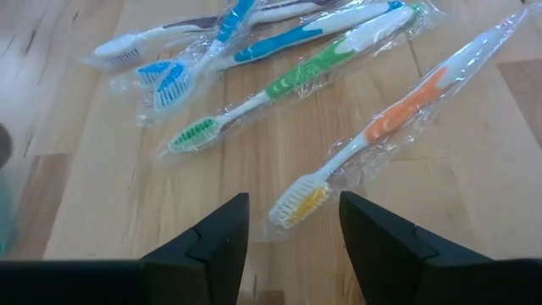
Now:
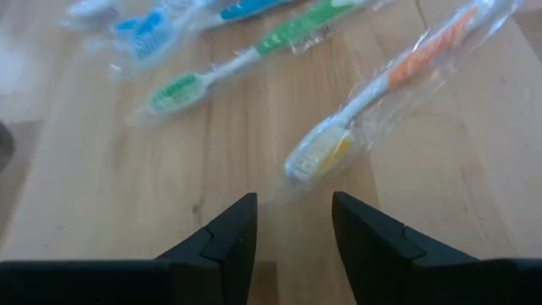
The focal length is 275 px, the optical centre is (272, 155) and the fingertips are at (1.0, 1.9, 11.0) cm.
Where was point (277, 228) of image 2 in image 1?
[281, 262]
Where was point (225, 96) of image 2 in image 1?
[238, 136]
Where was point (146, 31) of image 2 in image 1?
[167, 83]
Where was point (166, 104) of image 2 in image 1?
[185, 146]
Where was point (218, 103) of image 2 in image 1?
[232, 144]
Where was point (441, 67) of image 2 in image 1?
[419, 120]
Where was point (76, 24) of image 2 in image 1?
[100, 64]
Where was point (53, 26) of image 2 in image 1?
[80, 63]
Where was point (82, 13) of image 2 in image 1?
[105, 54]
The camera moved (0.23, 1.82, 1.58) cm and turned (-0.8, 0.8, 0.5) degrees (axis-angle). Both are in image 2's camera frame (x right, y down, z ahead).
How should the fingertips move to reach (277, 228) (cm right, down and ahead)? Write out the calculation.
Same point in image 1: (281, 262)
Lens distortion: small
With the camera's turn undone = (281, 262) rotated by (0.8, -0.8, -0.5) degrees = (278, 257)
Disparity in y = 257 − 228 = 29 px
Pixels from centre = 257 − 155 = 102 px
Depth = (focal length × move down − pixels from centre × move ahead) / disparity = (275 × 1.82 − 102 × 1.58) / 29 = (500.5 − 161.16) / 29 = 339.34 / 29 = 11.7 cm
Right of the camera = (x − centre x) × depth / focal length = (277 − 272) × 11.7 / 275 = 0.2 cm
Down from the camera = (y − centre y) × depth / focal length = (228 − 155) × 11.7 / 275 = 3.1 cm
From the fingertips = (right, down, depth) − fingertips = (0.2, 3.1, 11.7) − (1.0, 1.9, 11.0) = (-0.8, 1.2, 0.7) cm
If I closed now, would that point be between the fingertips? maybe
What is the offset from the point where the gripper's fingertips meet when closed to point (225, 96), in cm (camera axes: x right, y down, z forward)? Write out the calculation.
Same point in image 1: (238, 136)
Lens distortion: small
With the camera's turn undone = (238, 136) rotated by (0.8, -0.8, -0.5) degrees = (234, 132)
Disparity in y = 132 − 96 = 36 px
Pixels from centre = 132 − 155 = -23 px
Depth = (focal length × move down − pixels from centre × move ahead) / disparity = (275 × 1.82 − (-23) × 1.58) / 36 = (500.5 − (-36.34)) / 36 = 536.84 / 36 = 14.9 cm
Right of the camera = (x − centre x) × depth / focal length = (225 − 272) × 14.9 / 275 = -2.5 cm
Down from the camera = (y − centre y) × depth / focal length = (96 − 155) × 14.9 / 275 = -3.2 cm
From the fingertips = (right, down, depth) − fingertips = (-2.5, -3.2, 14.9) − (1.0, 1.9, 11.0) = (-3.5, -5.1, 3.9) cm
If I closed now, would that point be between the fingertips? no
